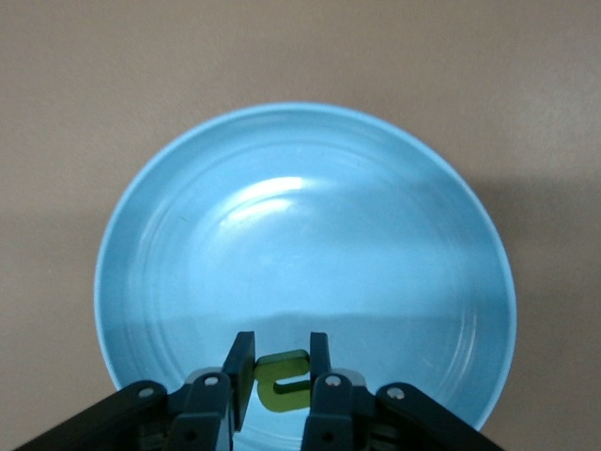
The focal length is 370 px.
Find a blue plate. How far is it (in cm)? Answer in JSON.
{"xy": [285, 221], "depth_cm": 18.6}
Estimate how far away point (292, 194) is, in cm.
18.3
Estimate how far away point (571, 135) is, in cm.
16.9
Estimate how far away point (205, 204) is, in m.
0.19
